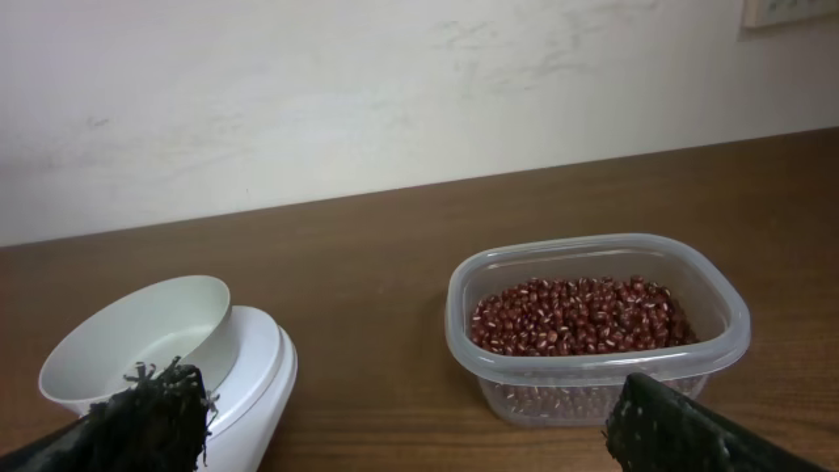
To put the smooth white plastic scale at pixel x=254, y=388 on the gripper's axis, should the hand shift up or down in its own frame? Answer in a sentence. In the gripper's frame, the vertical direction toward the smooth white plastic scale at pixel x=254, y=388 is down.
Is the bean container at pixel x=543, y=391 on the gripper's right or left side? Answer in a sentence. To grasp the bean container at pixel x=543, y=391, the jaws have to slide right.
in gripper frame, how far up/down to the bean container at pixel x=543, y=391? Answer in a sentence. The up/down offset of the bean container at pixel x=543, y=391 from the tool axis, in the gripper frame, is 103 mm down.
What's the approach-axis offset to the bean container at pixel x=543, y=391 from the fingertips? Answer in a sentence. Along where the gripper points, the separation between its tips and the bean container at pixel x=543, y=391 is 104 mm.
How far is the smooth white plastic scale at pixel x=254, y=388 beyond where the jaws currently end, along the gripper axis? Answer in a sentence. Counting only the direction the gripper points, the smooth white plastic scale at pixel x=254, y=388 is ahead of the jaw tips by 145 mm.
